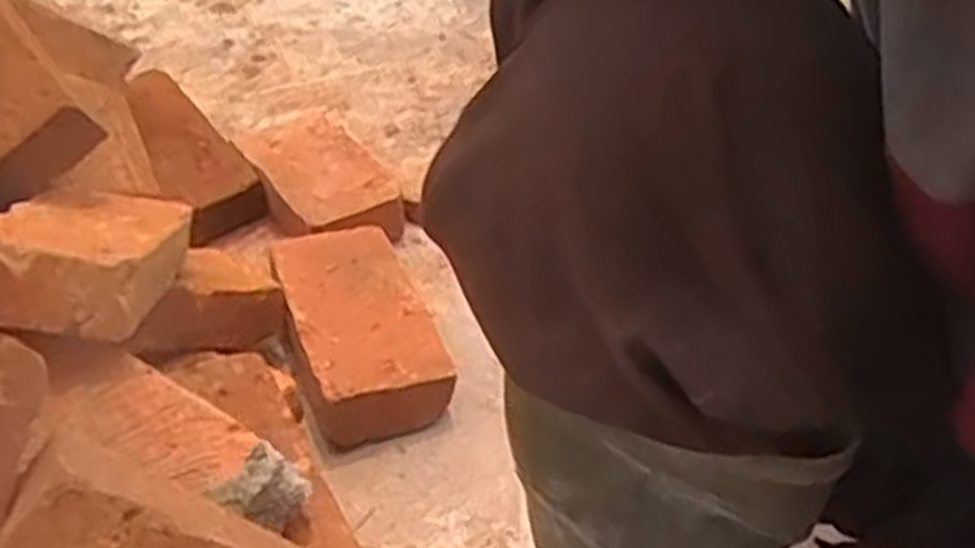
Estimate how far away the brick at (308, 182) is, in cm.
101.4
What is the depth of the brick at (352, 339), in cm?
83.0
